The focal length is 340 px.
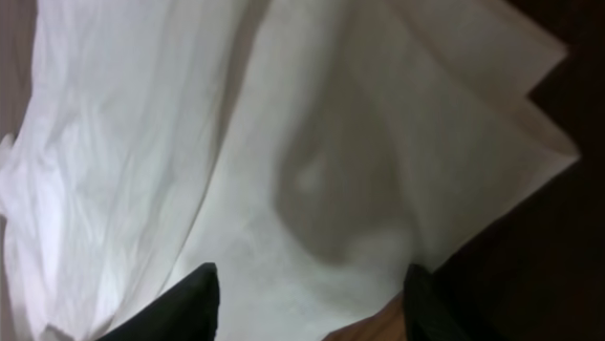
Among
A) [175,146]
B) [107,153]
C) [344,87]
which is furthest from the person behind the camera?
[107,153]

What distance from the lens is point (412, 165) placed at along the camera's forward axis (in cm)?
8.8

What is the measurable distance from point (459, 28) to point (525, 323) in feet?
0.227

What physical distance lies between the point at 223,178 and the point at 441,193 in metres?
0.088

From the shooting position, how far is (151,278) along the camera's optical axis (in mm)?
204

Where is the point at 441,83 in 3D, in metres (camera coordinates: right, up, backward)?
(0.034, 0.021, -0.080)

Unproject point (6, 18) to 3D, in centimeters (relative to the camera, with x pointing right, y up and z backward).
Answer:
(-28.3, 14.6, -33.0)

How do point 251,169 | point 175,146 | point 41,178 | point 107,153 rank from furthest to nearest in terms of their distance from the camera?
point 41,178, point 107,153, point 175,146, point 251,169

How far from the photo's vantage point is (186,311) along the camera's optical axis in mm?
72

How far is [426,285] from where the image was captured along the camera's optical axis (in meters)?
0.080

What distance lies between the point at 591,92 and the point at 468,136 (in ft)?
0.078

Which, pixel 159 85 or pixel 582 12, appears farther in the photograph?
pixel 159 85

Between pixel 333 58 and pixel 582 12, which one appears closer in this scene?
pixel 582 12

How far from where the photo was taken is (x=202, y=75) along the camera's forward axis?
0.461 ft

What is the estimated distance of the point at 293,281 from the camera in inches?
4.88

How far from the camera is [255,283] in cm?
13.9

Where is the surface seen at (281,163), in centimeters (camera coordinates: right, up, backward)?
(-0.7, 0.3, -11.9)

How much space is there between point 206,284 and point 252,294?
0.205ft

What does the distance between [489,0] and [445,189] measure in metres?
0.043

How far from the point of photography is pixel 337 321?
11.3 cm

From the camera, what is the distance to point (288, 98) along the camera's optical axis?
11.2 cm

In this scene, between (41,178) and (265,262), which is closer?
(265,262)

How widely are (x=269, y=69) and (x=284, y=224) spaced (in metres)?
0.054
